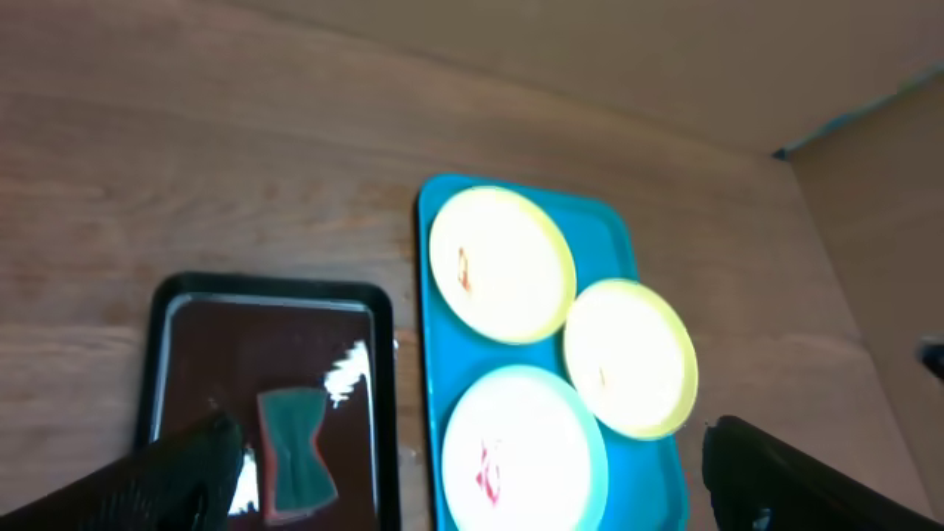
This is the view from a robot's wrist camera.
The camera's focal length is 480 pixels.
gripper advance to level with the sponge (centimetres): 19
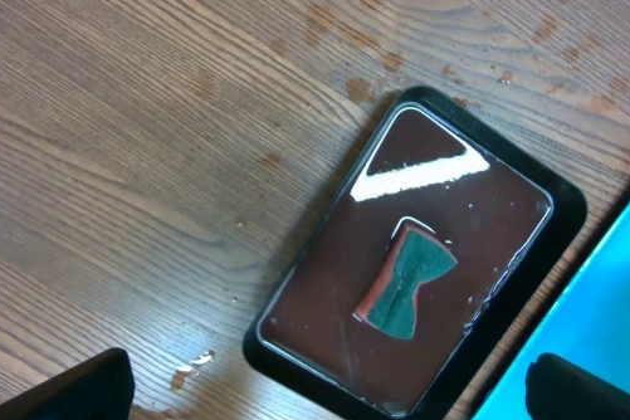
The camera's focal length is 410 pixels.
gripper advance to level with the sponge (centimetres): 25
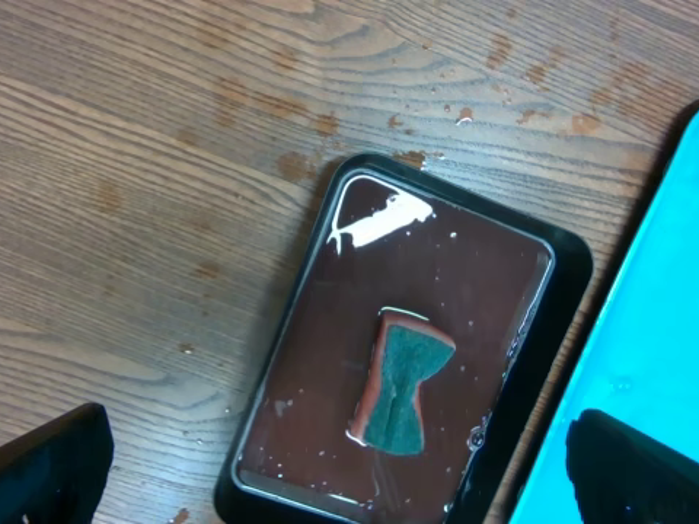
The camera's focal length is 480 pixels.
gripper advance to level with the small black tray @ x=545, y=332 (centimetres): 21
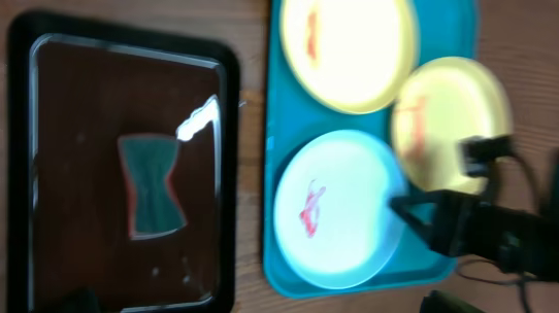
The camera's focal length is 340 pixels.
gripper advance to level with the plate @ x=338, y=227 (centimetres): 28
